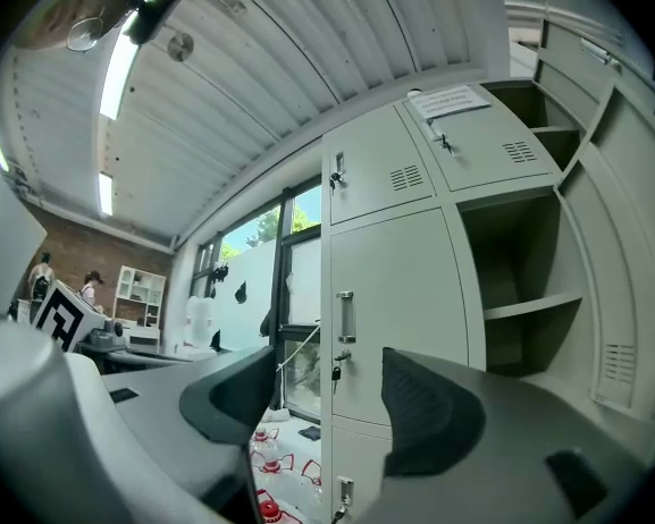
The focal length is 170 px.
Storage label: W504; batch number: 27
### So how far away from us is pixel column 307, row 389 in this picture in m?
approximately 1.15m

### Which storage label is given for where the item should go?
The item should go to the storage label W504.

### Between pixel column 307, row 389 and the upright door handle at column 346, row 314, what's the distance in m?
approximately 1.21m

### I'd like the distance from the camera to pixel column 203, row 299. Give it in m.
approximately 1.38m

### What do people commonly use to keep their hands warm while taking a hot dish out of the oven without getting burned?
Oven mitts

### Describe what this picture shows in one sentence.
A wide-angle view past two dark-tipped gripper fingers shows a pale metal locker cabinet with keys in its locks, beside tall windows in a room with a white ribbed ceiling and people in the background.

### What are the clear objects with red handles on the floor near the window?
Large plastic bottles

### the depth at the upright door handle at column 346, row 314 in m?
approximately 0.35m

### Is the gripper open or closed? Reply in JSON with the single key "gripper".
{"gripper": "open"}

